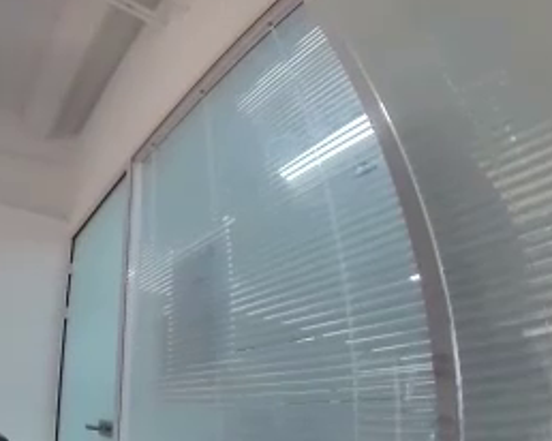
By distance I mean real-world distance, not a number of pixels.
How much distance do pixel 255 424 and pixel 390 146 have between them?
2.068 ft

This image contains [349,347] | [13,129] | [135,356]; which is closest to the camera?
[349,347]

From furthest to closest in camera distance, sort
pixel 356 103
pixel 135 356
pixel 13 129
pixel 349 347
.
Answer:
1. pixel 13 129
2. pixel 135 356
3. pixel 356 103
4. pixel 349 347

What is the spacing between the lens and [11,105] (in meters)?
1.982

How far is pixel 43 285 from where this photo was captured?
1.621 metres

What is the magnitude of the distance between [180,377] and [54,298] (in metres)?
1.342

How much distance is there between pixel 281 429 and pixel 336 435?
12.6 centimetres

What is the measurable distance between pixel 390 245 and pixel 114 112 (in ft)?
6.183

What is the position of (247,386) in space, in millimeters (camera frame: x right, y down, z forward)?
(-45, 371, 696)

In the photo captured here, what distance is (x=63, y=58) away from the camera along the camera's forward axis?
193.3 cm

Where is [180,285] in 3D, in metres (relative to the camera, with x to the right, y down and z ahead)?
(-0.286, 0.195, 0.982)

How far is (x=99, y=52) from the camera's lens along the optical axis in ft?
6.709

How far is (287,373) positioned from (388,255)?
30.1cm

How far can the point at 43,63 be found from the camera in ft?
6.224

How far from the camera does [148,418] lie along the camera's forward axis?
83.2 cm

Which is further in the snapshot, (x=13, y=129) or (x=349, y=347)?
(x=13, y=129)

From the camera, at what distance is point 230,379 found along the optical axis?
0.732 metres

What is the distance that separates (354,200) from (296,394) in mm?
405

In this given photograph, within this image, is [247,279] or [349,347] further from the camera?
[247,279]

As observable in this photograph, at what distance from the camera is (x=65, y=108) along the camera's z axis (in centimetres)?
220.8

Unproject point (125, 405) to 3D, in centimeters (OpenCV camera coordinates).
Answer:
(-49.2, 63.8, 92.5)

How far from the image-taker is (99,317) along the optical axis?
50.96 inches

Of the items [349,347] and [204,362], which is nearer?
[349,347]
